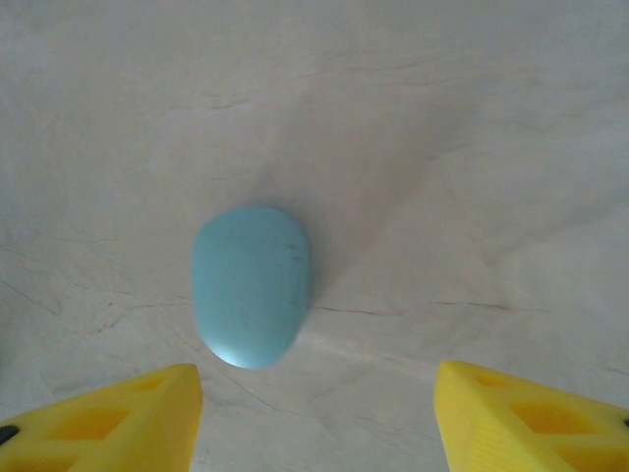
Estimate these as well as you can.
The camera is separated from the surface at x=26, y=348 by 21.2 centimeters.
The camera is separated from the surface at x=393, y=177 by 13.5 centimeters.
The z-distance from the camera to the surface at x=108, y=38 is 15.4 centimeters.
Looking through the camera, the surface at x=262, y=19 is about 13.5 centimeters away.
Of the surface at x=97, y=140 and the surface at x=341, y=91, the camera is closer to the surface at x=341, y=91.
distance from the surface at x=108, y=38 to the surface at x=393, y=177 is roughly 12.6 centimeters
